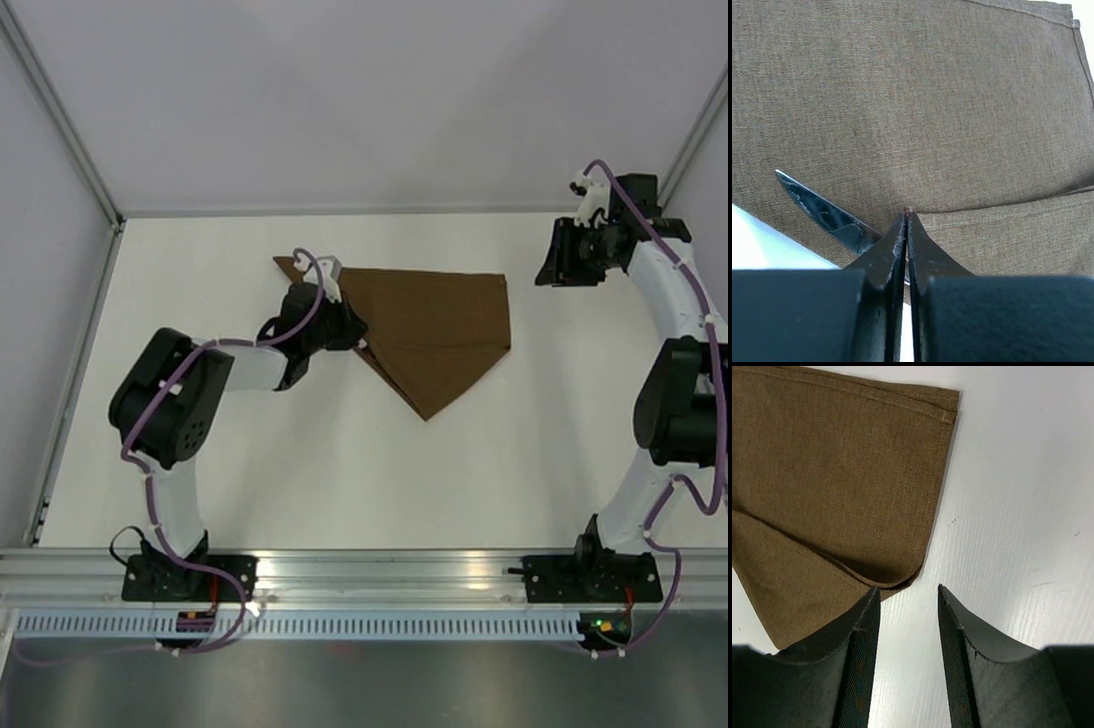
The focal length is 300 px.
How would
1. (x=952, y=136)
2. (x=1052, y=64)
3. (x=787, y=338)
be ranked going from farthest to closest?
(x=1052, y=64) → (x=952, y=136) → (x=787, y=338)

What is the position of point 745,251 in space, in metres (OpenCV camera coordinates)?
(-0.083, 0.035, 0.144)

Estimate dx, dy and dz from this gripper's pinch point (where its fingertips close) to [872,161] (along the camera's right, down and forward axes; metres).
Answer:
(-0.021, -0.031, 0.035)

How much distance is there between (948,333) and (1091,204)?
0.289m

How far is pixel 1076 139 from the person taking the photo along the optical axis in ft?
0.946

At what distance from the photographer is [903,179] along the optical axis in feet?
0.632

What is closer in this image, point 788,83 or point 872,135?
point 788,83

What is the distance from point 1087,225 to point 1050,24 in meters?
0.198

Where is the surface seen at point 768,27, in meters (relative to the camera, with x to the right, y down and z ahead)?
(-0.082, -0.087, 0.165)

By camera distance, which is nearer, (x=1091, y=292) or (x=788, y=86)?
(x=1091, y=292)

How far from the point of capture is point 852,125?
0.181 m

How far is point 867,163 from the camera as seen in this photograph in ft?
0.598

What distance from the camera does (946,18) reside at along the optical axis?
0.227 meters

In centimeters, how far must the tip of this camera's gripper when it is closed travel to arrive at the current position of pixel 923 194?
5.1

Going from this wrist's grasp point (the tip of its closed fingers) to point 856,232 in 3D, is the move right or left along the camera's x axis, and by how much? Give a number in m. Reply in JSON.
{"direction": "left", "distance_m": 0.028}

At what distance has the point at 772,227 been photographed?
15.0 cm

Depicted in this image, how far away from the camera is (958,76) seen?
0.742 feet

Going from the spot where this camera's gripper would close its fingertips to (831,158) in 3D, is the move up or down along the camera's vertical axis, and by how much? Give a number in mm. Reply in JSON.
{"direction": "up", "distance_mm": 32}

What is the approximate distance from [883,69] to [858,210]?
0.311 feet

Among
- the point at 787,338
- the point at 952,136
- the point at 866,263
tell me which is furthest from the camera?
the point at 952,136

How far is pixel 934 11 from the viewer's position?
0.222 m

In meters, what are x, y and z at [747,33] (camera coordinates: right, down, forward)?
(-0.091, -0.081, 0.159)

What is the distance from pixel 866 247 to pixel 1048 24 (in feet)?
0.916

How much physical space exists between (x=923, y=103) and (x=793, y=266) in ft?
0.437

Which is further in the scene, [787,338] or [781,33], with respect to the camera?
[781,33]

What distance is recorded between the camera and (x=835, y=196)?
0.559 feet

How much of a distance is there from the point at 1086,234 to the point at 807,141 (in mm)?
250
